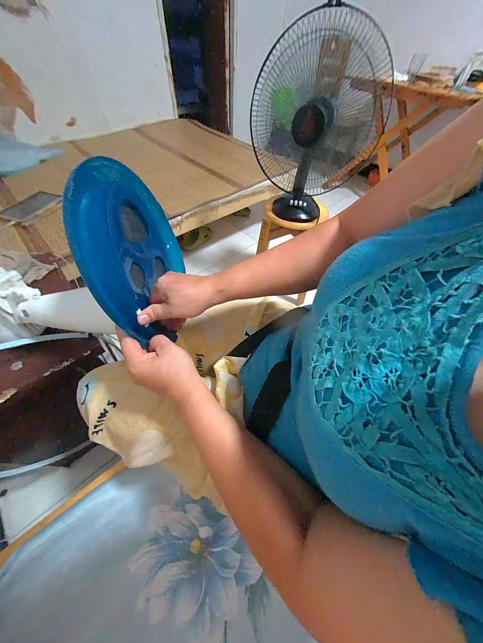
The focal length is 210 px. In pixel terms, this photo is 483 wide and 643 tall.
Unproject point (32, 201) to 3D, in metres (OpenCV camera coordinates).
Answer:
(-0.902, -0.519, 0.923)

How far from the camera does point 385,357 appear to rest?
138 mm

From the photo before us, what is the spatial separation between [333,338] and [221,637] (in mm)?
475

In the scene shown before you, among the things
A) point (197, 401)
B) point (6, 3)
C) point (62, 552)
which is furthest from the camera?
point (6, 3)

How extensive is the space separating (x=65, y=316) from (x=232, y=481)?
0.390 m

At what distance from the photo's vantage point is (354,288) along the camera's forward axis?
0.176 m

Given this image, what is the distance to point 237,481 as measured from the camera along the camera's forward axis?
0.221 meters

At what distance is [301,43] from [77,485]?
4.620 ft

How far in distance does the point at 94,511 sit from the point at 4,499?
1.946 feet

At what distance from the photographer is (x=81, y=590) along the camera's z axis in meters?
0.316

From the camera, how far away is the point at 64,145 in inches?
52.54

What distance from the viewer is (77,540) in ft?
1.123

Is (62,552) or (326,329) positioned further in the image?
(62,552)

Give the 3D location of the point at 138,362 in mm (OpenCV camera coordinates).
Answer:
(-123, 49, 255)

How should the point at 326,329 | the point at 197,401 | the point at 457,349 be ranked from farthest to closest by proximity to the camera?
the point at 197,401 → the point at 326,329 → the point at 457,349

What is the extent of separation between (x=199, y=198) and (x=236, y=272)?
3.129 feet

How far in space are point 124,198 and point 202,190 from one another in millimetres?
929

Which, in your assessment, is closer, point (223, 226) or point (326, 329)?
point (326, 329)

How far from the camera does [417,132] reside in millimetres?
1569

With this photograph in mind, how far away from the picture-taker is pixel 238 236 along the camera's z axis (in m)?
1.463

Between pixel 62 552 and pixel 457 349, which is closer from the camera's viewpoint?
pixel 457 349

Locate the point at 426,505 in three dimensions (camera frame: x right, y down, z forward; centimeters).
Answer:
(8.9, 8.8, 10.3)

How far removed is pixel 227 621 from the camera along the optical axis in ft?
1.039
